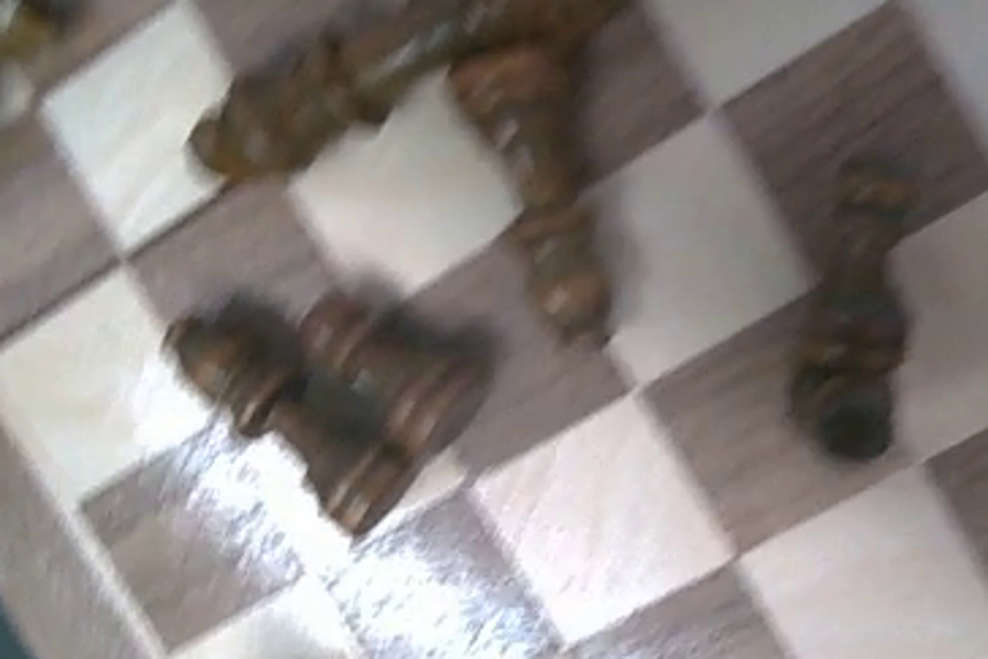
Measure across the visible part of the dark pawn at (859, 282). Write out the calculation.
Actual size: about 4.0 cm
Endpoints: (835, 456), (877, 158)
Size in pixels = sqrt((877 - 835)^2 + (456 - 158)^2) = 301 px
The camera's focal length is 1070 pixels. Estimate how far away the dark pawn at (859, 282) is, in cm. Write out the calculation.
Distance from the camera = focal length * actual size / size in pixels = 1070 * 4.0 / 301 = 14.2 cm
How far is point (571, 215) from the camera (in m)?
0.146
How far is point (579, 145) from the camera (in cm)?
15.7
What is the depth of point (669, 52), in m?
0.153
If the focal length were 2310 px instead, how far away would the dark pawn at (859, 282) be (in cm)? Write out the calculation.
Distance from the camera = focal length * actual size / size in pixels = 2310 * 4.0 / 301 = 30.7 cm
